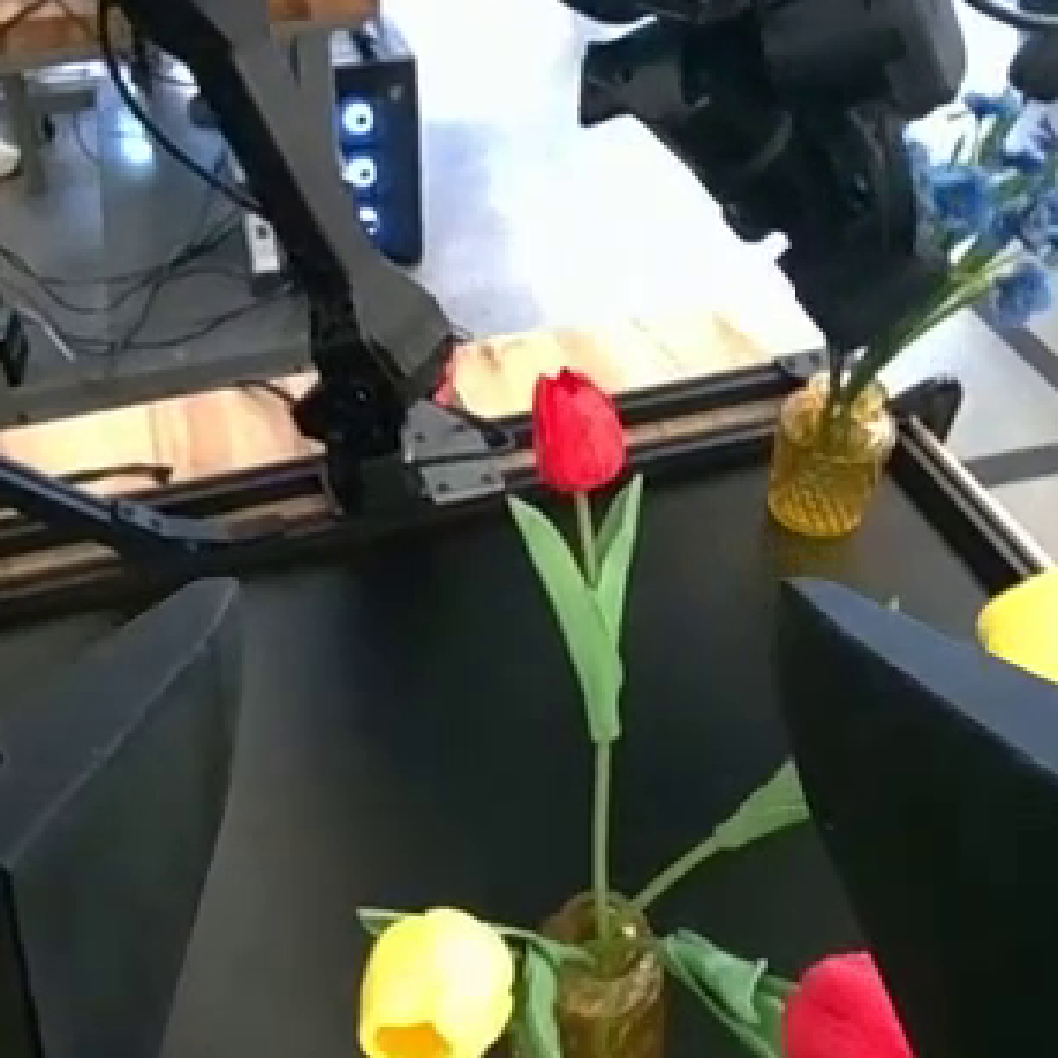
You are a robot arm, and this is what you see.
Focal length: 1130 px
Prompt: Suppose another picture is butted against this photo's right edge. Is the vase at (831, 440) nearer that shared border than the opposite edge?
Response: yes

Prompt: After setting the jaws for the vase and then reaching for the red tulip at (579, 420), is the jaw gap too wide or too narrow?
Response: too wide

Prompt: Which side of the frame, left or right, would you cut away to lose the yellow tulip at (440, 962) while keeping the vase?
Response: left

